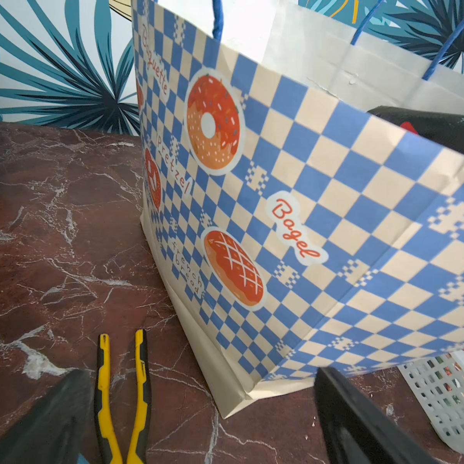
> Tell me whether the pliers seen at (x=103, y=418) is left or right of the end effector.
left
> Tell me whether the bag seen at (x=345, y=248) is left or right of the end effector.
right
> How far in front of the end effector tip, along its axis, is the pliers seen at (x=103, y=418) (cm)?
7.4 cm
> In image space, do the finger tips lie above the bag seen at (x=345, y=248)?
no
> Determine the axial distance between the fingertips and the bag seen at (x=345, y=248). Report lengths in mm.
35 mm
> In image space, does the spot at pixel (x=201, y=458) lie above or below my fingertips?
below
